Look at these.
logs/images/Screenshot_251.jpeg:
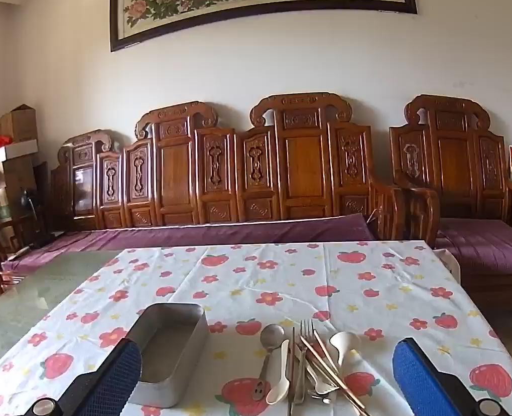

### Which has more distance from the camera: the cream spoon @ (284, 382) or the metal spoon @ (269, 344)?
metal spoon

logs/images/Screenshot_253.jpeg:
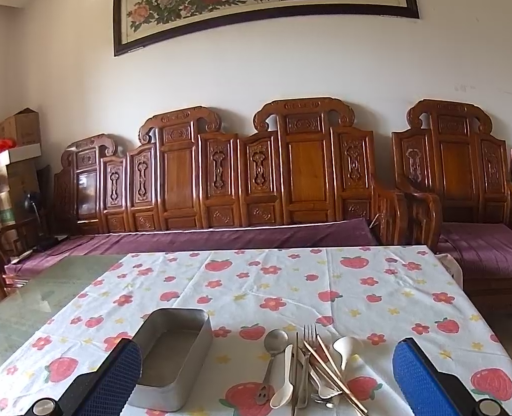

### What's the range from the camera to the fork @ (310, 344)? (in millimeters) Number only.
500

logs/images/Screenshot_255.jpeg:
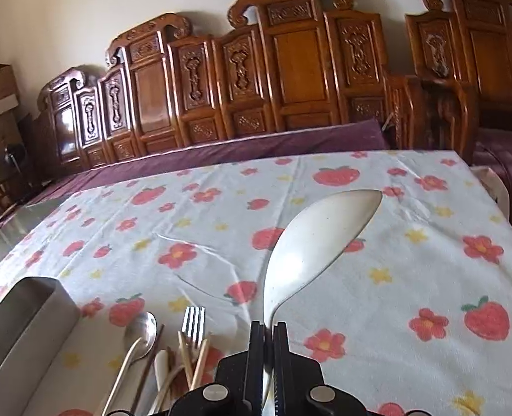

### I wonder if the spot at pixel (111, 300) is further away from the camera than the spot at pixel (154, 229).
No

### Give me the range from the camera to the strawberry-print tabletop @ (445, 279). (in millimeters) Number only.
264

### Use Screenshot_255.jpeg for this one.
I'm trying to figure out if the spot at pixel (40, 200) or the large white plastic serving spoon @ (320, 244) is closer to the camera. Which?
large white plastic serving spoon @ (320, 244)

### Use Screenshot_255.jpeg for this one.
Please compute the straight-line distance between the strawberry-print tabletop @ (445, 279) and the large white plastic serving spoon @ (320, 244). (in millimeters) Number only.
229

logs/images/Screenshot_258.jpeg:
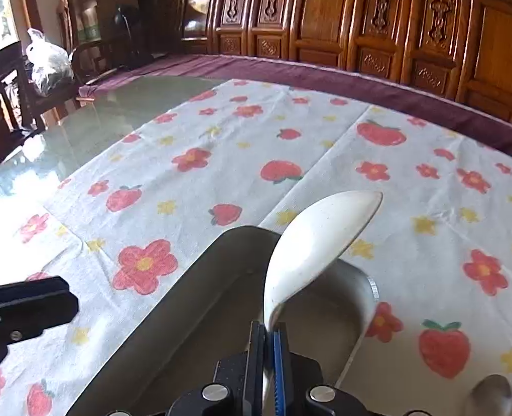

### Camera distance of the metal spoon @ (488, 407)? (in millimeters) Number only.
148

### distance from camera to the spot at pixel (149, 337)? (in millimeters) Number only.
187

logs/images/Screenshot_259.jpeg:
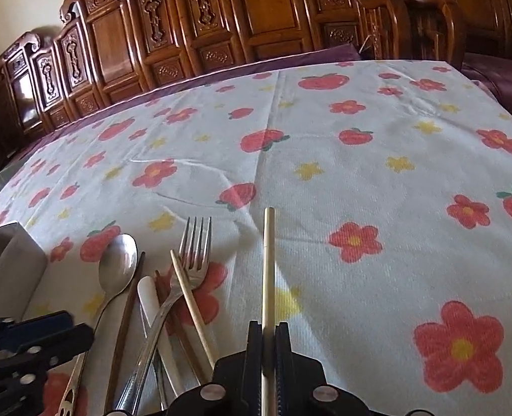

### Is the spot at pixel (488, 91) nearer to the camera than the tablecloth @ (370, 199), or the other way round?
tablecloth @ (370, 199)

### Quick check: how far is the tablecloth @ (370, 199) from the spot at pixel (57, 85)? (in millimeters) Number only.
1717

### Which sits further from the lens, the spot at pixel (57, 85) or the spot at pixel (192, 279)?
spot at pixel (57, 85)

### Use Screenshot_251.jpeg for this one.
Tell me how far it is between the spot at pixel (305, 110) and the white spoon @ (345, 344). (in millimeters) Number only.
1316

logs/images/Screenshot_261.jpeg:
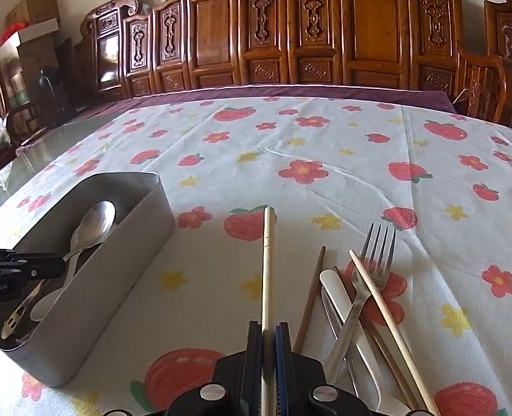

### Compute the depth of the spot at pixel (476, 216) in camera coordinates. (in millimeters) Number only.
261

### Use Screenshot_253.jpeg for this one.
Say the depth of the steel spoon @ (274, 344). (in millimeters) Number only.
508

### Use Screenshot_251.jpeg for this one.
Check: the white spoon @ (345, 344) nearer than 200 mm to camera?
No

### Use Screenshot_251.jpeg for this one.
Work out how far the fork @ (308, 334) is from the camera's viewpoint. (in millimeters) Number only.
515

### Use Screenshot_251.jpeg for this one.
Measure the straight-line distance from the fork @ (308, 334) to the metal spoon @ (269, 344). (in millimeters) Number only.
75

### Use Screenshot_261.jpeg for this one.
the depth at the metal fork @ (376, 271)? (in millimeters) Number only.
222

